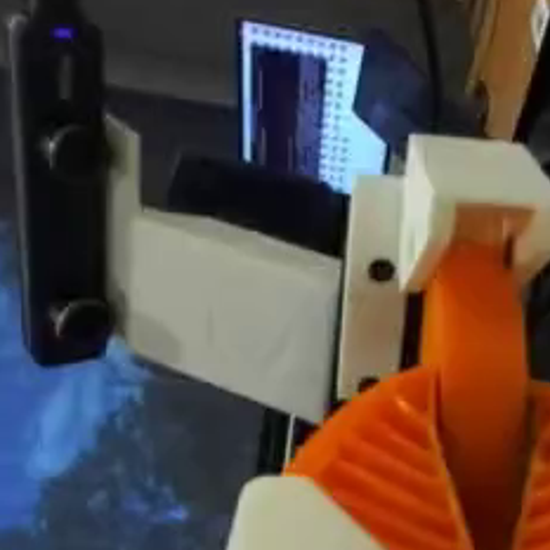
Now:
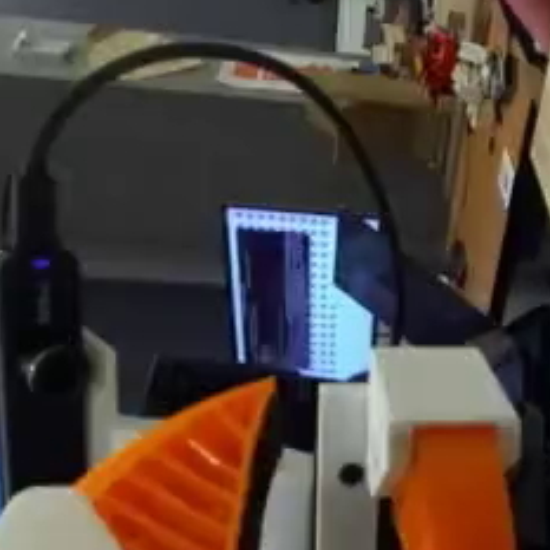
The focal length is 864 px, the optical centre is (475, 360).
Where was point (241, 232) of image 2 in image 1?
[256, 50]
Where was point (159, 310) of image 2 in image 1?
[164, 126]
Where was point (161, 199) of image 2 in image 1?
[172, 6]
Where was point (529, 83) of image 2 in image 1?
out of view
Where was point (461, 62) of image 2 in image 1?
out of view
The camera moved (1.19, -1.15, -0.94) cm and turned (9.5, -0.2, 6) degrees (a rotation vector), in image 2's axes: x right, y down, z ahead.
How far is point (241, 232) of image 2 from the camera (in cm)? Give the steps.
In image 1: (256, 50)
Lens distortion: small
With the camera's turn undone = (256, 50) rotated by (-9.5, 0.2, -6) degrees = (246, 227)
Parallax in x = 246 − 241 = 5 px, too small to triangulate
Depth ≈ 193.6 cm
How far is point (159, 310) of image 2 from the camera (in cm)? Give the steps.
In image 1: (164, 126)
Lens distortion: small
With the camera's turn undone = (164, 126) rotated by (-9.5, 0.2, -6) degrees = (161, 307)
Parallax in y = 307 − 310 = -3 px, too small to triangulate
Depth ≈ 295.1 cm
